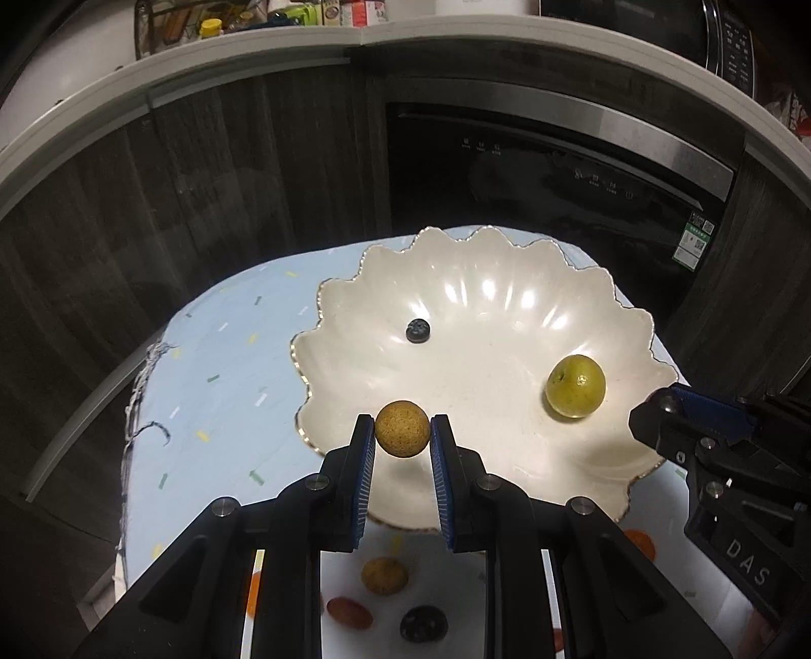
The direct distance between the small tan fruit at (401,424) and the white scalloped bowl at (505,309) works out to 8.5 inches.
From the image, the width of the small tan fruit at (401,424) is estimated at 0.8 inches.
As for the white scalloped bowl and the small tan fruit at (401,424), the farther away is the white scalloped bowl.
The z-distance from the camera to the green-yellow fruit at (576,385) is 7.6 inches.
